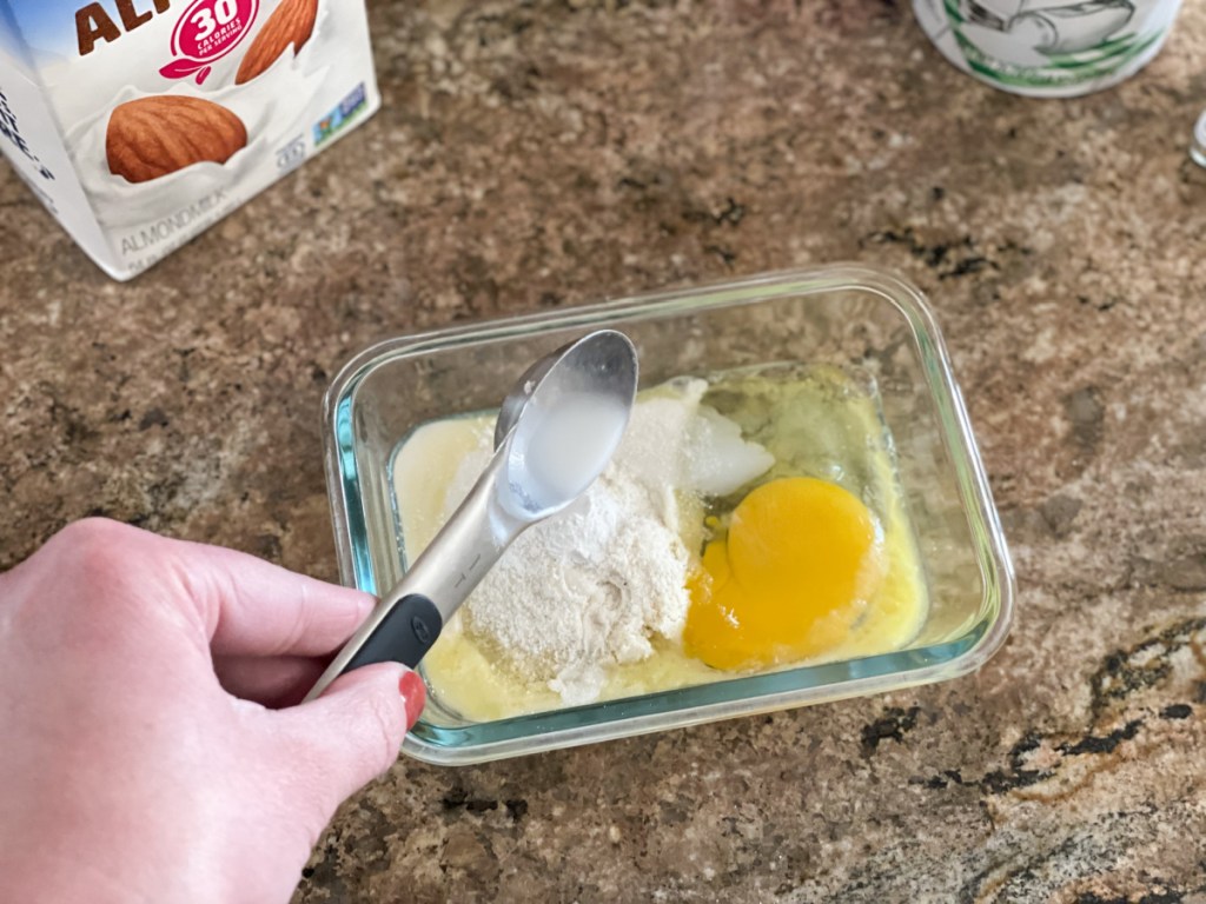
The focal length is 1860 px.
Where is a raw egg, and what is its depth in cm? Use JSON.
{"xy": [784, 576], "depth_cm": 45.9}
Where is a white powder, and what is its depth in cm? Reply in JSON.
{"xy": [608, 551], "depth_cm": 45.5}
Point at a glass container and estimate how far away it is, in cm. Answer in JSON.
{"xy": [667, 352], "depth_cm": 48.8}
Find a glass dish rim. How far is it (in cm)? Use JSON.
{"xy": [729, 693], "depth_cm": 43.2}
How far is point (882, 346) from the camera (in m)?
0.486
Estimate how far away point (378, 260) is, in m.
0.513
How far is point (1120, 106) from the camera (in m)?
0.543
